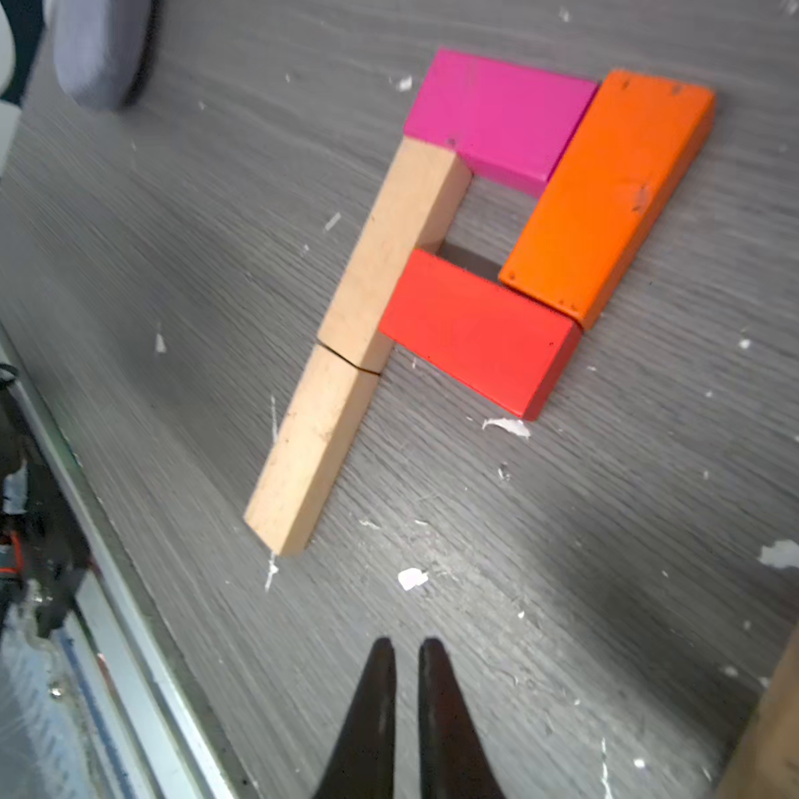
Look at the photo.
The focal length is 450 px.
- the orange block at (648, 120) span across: 3.0 cm
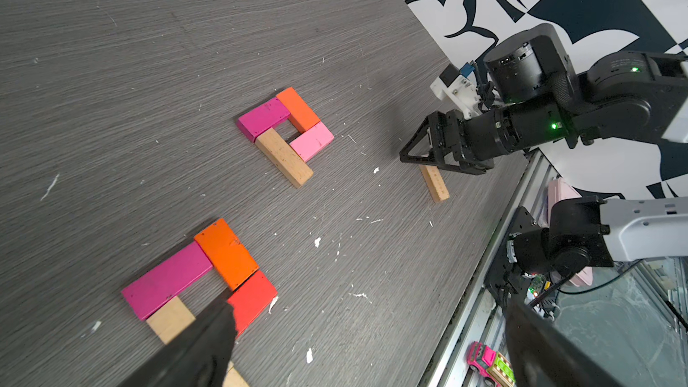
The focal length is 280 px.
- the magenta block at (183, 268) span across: 2.8 cm
